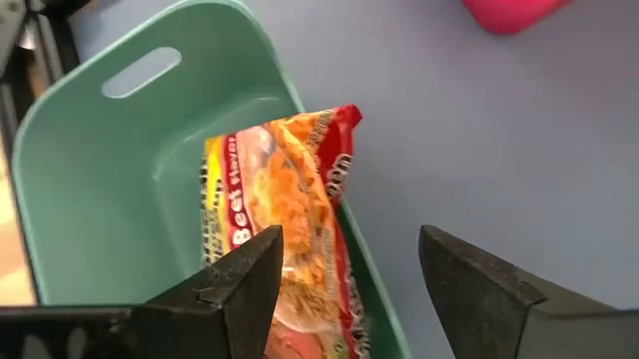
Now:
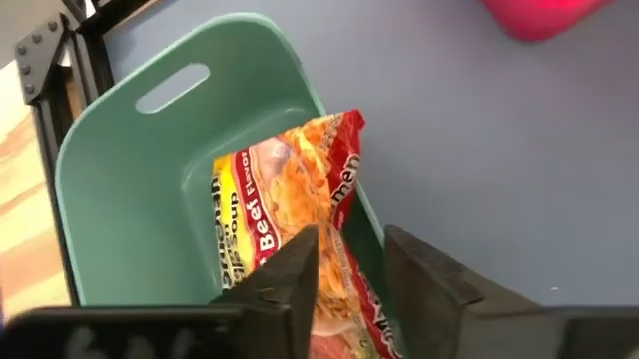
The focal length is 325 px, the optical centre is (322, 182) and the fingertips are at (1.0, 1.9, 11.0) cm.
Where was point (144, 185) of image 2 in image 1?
[113, 173]
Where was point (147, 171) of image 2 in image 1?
[116, 157]
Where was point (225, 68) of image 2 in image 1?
[197, 52]
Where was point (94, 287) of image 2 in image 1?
[59, 283]
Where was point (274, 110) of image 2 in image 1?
[250, 97]
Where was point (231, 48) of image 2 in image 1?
[202, 31]
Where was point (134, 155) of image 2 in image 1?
[101, 141]
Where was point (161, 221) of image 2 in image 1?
[132, 210]
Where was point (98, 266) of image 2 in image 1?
[62, 258]
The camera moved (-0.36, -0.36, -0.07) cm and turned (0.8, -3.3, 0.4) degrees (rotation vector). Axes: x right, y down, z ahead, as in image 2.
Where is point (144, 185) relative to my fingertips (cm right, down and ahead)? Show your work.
Same point in image 1: (113, 173)
Lens distortion: small
Corrected for the turn = (113, 173) rotated by (-0.8, 3.3, -0.4) degrees = (139, 179)
Parallax in y = 179 - 185 = -6 px, too small to triangulate
Depth by eye ~ 20.9 cm
Right of the camera ~ -11.6 cm
Down from the camera ~ 0.2 cm
Offset = (right, down, depth) - fingertips = (-11.6, 0.2, 20.9) - (1.0, 1.9, 11.0) = (-12.6, -1.7, 9.9) cm
Between the fingers? no
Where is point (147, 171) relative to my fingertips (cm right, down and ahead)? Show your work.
Same point in image 1: (116, 157)
Lens distortion: small
Corrected for the turn = (116, 157) rotated by (-0.8, 3.3, -0.4) degrees = (141, 164)
Parallax in y = 164 - 171 = -7 px, too small to triangulate
Depth by eye ~ 21.0 cm
Right of the camera = (x - centre x) * depth / focal length = (147 - 322) * 21.0 / 325 = -11.3 cm
Down from the camera = (y - centre y) * depth / focal length = (171 - 182) * 21.0 / 325 = -0.7 cm
Offset = (right, down, depth) - fingertips = (-11.3, -0.7, 21.0) - (1.0, 1.9, 11.0) = (-12.3, -2.6, 10.0) cm
Between the fingers? no
